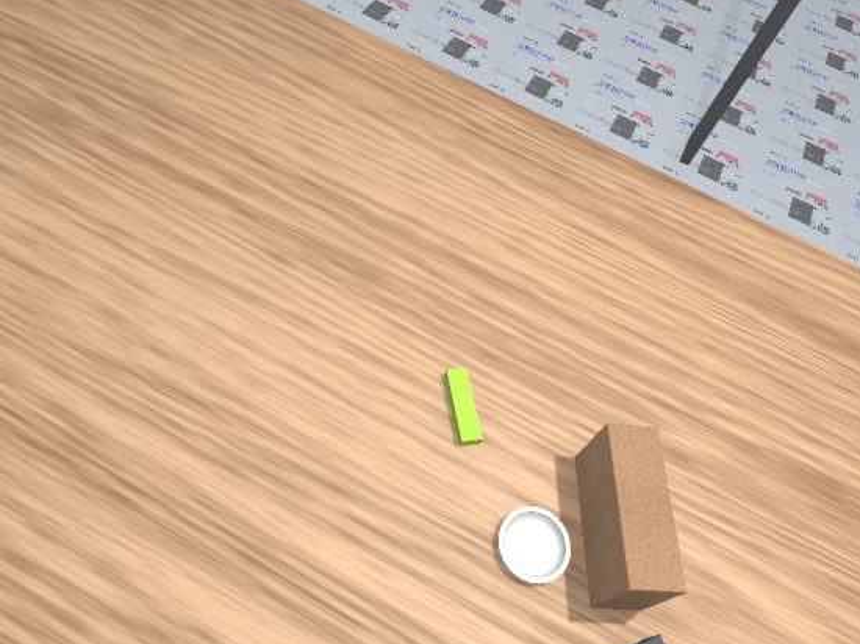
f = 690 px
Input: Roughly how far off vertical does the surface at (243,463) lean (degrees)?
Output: 90
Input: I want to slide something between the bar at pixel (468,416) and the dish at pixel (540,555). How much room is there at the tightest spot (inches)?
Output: 2.6
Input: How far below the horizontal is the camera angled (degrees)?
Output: 57
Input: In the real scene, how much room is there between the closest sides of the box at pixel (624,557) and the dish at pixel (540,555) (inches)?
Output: 0.6
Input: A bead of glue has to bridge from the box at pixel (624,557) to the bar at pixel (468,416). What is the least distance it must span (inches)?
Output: 3.5
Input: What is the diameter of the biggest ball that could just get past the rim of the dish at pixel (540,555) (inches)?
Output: 2.1
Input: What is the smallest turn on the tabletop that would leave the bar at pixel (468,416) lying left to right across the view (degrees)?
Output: 79
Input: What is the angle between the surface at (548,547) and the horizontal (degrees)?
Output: 0
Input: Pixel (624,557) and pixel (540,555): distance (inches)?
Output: 3.4
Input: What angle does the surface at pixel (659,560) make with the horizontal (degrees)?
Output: 0
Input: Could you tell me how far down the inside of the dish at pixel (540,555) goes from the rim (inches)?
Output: 0.3
